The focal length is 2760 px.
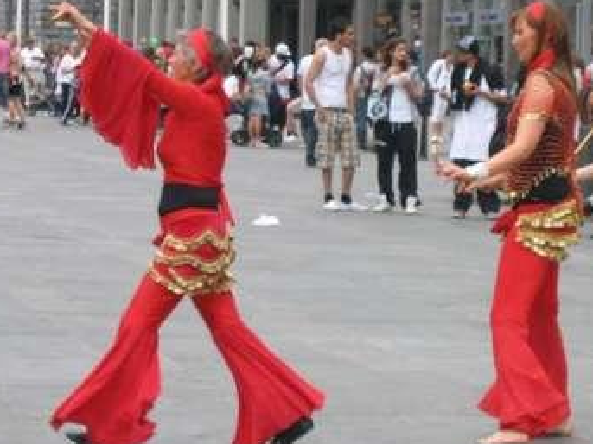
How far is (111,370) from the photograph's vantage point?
10.4 metres

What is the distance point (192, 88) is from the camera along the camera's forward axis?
10.6 m

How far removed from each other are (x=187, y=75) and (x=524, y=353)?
1.78m

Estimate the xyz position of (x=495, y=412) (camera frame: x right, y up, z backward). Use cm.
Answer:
(80, -76, -1107)

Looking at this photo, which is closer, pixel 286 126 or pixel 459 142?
pixel 459 142

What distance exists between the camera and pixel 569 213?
37.2 feet

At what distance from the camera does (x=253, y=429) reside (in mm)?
10612

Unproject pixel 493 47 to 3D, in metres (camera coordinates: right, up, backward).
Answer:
(4.75, 4.21, -66.39)

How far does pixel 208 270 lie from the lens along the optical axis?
418 inches

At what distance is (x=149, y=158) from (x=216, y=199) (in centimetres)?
35

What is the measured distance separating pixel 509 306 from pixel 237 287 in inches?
261

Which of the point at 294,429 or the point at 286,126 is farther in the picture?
the point at 286,126

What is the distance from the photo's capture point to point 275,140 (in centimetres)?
4438

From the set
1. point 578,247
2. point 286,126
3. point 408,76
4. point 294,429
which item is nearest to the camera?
point 294,429

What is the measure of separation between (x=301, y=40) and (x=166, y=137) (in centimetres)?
5614

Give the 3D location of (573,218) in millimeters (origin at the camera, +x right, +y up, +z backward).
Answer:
(1138, 14, -11338)

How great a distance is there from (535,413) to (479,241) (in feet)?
39.9

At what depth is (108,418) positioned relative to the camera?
10.4 m

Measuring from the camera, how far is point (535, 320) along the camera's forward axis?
447 inches

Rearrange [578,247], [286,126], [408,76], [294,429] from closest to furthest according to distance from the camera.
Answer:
[294,429]
[578,247]
[408,76]
[286,126]

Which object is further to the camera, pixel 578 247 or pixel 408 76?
pixel 408 76

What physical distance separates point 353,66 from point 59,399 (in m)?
15.4

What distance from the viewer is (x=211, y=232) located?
10.6 m
